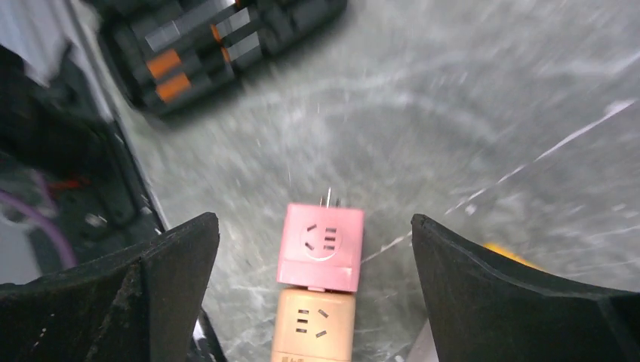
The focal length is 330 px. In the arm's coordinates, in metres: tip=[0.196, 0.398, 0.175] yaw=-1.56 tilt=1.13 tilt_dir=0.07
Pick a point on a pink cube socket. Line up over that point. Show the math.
Pink cube socket: pixel (323, 233)
Where the gripper would land: (335, 237)
Gap right in the picture ≈ -0.009 m
Gap up in the picture ≈ 0.003 m
Picture right, in the arm's axes = (cos(yaw), sin(yaw)) = (cos(-1.56), sin(-1.56)) = (0.011, -1.000)
Picture up, in the arm's axes = (-sin(yaw), cos(yaw)) = (1.000, 0.011)
Move = gap right × picture right + gap up × picture up = -0.009 × (0.011, -1.000) + 0.003 × (1.000, 0.011) = (0.003, 0.009) m
Target = tip + move = (0.196, 0.398) + (0.003, 0.009) = (0.199, 0.407) m
Length of the move = √(0.003² + 0.009²) = 0.009 m
Lined up before moving (within 0.02 m)? 0.009 < 0.02, so yes
